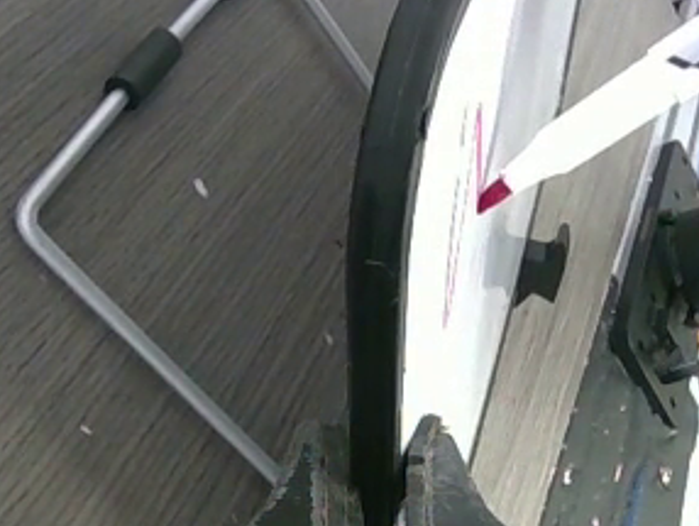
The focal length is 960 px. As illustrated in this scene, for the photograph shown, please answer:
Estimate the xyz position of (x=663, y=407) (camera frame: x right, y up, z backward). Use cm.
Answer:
(15.9, -7.3, -47.5)

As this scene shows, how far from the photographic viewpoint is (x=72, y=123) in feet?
0.803

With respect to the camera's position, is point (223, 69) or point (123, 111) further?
point (223, 69)

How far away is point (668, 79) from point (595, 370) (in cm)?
31.4

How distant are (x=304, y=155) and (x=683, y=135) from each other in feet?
1.315

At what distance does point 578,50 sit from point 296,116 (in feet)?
0.876

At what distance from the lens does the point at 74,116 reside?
246 mm

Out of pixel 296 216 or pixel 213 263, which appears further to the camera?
pixel 296 216

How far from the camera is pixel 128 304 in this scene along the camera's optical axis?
242 millimetres

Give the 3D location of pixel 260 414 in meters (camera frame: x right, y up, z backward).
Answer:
(-0.025, -0.042, -0.266)

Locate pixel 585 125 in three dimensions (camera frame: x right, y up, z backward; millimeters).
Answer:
(37, 21, -150)

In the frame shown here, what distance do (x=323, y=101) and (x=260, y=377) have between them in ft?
0.346

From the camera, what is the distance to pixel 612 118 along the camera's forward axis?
14.9 cm

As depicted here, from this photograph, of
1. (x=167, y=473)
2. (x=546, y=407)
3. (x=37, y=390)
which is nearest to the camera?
(x=37, y=390)

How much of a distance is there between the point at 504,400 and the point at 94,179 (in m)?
0.193

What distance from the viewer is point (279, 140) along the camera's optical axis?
0.306 m

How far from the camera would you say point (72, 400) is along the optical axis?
22.2 centimetres

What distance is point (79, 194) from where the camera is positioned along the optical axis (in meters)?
0.240

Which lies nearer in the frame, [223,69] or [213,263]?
[213,263]

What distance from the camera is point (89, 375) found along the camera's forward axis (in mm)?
228

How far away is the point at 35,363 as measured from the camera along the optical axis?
0.218 meters

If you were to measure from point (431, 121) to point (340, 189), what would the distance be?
220 millimetres

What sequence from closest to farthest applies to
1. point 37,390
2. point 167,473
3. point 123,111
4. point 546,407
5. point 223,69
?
point 37,390 < point 167,473 < point 123,111 < point 223,69 < point 546,407
